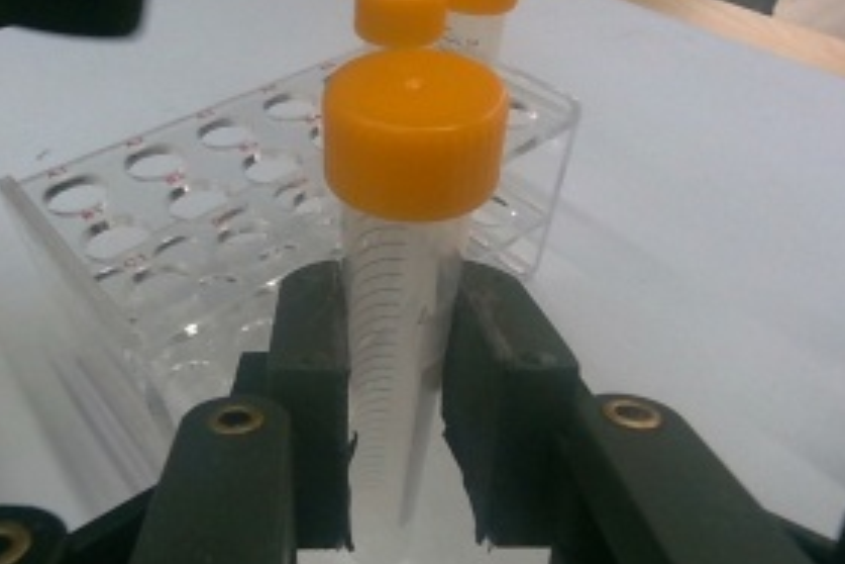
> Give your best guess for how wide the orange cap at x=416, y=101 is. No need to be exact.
Approx. 17 mm.
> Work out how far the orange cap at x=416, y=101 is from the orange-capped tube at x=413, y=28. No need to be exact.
Approx. 90 mm.
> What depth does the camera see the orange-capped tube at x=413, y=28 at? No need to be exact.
Approx. 142 mm.
